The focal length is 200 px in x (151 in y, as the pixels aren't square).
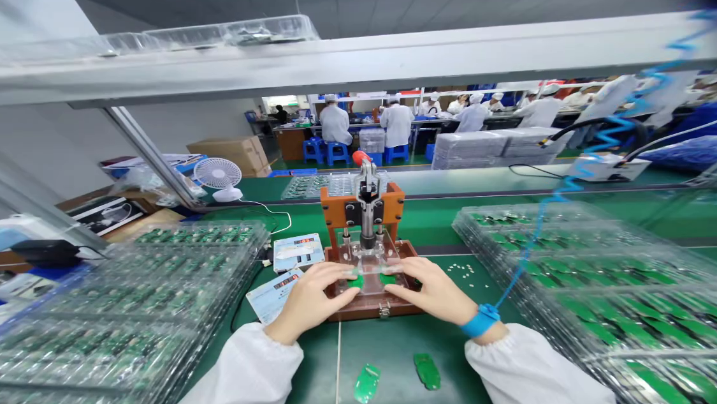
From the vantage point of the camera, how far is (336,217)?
11.97 inches

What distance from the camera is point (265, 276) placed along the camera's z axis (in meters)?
0.448

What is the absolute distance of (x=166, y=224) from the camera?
0.549m

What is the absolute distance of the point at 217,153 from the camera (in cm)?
177.3

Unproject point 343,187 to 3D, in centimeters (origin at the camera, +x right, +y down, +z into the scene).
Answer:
(-7.5, -8.6, 94.6)

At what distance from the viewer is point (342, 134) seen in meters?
3.293

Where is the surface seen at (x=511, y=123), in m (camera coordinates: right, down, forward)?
(2.268, -1.550, 3.219)

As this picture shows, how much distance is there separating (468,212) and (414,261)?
0.315 metres

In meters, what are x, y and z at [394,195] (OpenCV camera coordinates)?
(0.053, -0.012, 0.301)

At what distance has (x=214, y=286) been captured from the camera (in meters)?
0.359

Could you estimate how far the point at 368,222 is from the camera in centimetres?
27.2

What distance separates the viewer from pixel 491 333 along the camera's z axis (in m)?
0.251

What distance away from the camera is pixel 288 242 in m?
0.504
